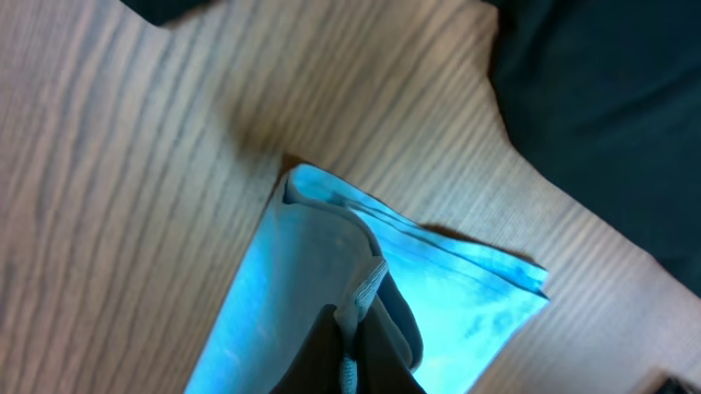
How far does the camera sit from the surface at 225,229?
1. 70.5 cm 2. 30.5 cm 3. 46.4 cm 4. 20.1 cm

4.

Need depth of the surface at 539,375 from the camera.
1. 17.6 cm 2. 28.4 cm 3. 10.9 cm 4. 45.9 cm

2.

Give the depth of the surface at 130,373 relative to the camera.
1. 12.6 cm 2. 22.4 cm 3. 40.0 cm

2.

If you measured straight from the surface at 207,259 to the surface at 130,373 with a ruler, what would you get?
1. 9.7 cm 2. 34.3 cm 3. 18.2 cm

1.

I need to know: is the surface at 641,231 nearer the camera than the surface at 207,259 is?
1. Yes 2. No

2.

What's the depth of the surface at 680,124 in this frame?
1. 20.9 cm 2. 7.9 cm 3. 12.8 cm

1.

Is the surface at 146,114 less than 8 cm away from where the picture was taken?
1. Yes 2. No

2.

